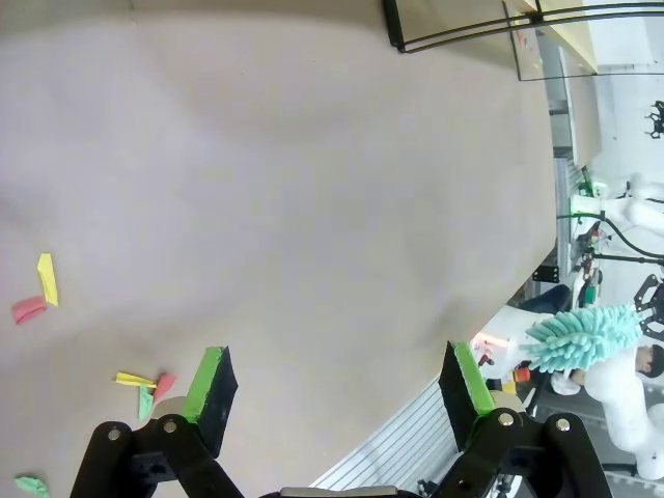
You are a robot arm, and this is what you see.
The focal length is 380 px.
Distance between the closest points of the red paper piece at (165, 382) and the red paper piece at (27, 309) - 9 cm
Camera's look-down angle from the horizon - 47 deg
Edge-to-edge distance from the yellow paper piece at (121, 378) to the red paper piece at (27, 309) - 6 cm
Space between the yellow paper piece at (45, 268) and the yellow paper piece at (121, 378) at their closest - 6 cm
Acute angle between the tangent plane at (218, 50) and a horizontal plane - 0 deg
